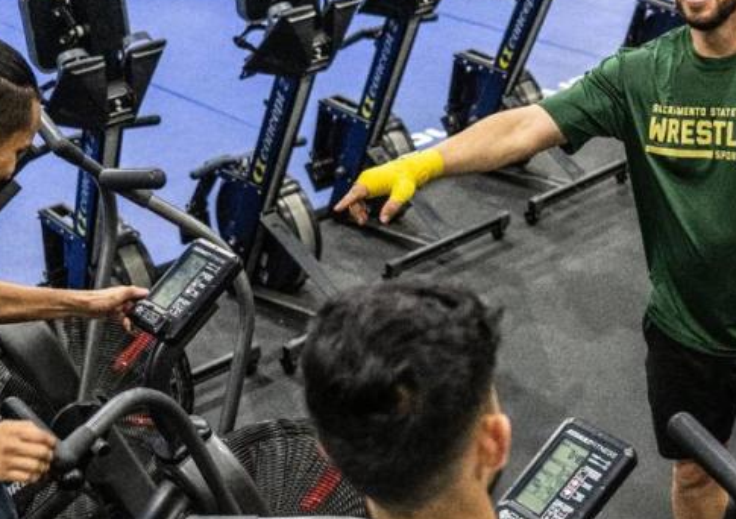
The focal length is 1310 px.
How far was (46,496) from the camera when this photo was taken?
3.40 metres

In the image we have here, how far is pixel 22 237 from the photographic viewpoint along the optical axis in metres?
5.46

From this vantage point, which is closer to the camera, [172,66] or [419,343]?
[419,343]

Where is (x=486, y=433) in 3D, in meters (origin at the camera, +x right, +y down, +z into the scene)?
(0.12, 0.17, 1.31)

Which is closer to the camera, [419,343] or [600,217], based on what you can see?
[419,343]

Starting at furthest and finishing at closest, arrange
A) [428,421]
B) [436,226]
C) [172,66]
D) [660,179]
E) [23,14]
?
[172,66] → [436,226] → [23,14] → [660,179] → [428,421]

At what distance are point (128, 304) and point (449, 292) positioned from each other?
71.9 inches

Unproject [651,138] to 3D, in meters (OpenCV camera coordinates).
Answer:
(0.59, -0.25, 2.76)

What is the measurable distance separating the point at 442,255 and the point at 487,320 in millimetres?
3929

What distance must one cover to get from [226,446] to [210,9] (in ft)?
17.7

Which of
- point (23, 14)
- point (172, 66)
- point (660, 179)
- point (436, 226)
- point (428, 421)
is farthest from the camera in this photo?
point (172, 66)

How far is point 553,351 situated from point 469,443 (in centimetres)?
333

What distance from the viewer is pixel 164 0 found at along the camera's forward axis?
26.0 ft

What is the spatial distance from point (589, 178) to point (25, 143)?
150 inches

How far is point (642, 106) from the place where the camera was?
9.08ft

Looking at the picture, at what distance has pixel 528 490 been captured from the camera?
7.27ft

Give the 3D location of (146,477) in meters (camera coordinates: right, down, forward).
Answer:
(-0.53, 0.52, 3.10)

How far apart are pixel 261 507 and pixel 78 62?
74.7 inches

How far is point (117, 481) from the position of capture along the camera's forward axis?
3073 millimetres

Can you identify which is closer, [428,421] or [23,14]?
[428,421]

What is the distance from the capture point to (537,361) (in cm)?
452

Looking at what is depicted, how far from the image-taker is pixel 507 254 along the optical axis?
17.3 ft

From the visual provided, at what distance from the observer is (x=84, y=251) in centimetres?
447
